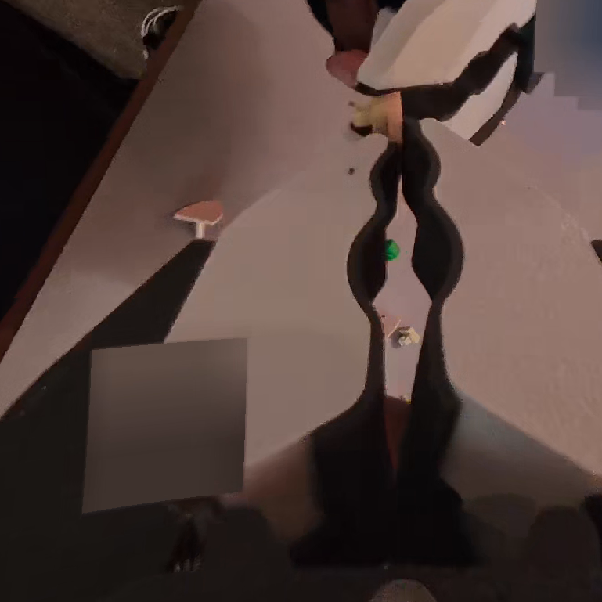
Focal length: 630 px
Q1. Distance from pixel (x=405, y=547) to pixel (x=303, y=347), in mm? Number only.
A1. 217

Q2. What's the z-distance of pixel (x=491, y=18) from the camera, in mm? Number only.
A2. 139

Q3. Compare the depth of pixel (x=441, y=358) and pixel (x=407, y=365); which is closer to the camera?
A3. pixel (x=441, y=358)

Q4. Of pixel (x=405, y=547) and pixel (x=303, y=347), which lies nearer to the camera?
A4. pixel (x=303, y=347)

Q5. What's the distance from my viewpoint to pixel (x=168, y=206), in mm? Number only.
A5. 247

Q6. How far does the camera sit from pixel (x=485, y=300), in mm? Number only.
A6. 82

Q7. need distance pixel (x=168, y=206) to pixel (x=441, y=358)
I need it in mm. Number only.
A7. 188

